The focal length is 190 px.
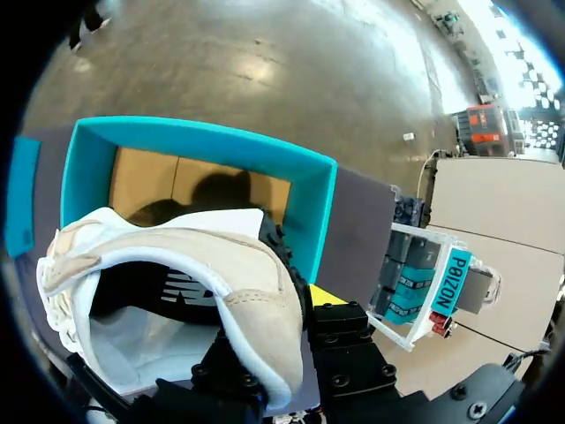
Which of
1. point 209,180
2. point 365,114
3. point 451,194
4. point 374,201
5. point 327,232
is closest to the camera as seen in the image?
point 209,180

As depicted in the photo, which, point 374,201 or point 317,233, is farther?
point 374,201

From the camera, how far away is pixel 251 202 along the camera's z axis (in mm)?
320

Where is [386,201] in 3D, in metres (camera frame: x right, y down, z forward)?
(0.247, -0.042, 0.461)

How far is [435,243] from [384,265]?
0.46 meters

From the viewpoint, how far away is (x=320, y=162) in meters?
0.22

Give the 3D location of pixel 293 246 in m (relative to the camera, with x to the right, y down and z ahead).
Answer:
(-0.002, 0.047, 0.290)

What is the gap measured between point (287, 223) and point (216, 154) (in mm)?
167

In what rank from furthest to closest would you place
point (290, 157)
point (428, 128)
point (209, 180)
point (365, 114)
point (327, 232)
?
point (428, 128), point (365, 114), point (327, 232), point (209, 180), point (290, 157)

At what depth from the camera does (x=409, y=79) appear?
63.95 inches

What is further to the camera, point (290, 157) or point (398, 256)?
point (398, 256)

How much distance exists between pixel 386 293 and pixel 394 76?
233.3 centimetres

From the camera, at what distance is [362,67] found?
4.299 feet

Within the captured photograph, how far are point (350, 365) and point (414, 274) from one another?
134.1 centimetres

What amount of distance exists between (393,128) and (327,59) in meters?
0.90

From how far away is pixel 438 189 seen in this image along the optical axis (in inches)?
65.35

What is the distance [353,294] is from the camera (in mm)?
458

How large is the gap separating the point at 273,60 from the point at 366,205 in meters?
1.29

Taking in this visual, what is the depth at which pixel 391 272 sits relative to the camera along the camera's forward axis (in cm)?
122.3

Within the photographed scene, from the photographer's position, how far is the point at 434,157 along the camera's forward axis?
5.968 ft

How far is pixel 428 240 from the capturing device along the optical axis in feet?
3.47

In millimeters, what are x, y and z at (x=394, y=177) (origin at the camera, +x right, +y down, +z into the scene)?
(922, -373, 1528)
